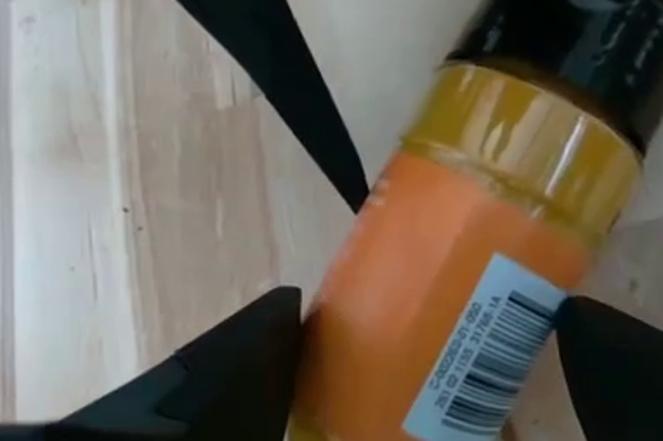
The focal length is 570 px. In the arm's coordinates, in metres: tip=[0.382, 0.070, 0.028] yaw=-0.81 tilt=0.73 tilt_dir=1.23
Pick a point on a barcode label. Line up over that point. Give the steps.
Barcode label: at (460, 408)
Where the gripper would land: (435, 311)
Offset right in the image ≈ 0.008 m
Offset up in the image ≈ -0.017 m
Image right, in the arm's axes = (cos(yaw), sin(yaw)) = (cos(-0.81), sin(-0.81)) = (0.689, -0.724)
Image up, in the arm's axes = (-sin(yaw), cos(yaw)) = (0.724, 0.689)
Move = offset right * image right + offset up * image up = 0.008 * (0.689, -0.724) + (-0.017) * (0.724, 0.689) = (-0.007, -0.018) m
Goal = tip + move = (0.382, 0.070) + (-0.007, -0.018) = (0.375, 0.052) m
Distance to move = sqrt((-0.007)^2 + (-0.018)^2) = 0.019 m
Lined up before the move (within 0.02 m)? 0.019 < 0.02, so yes
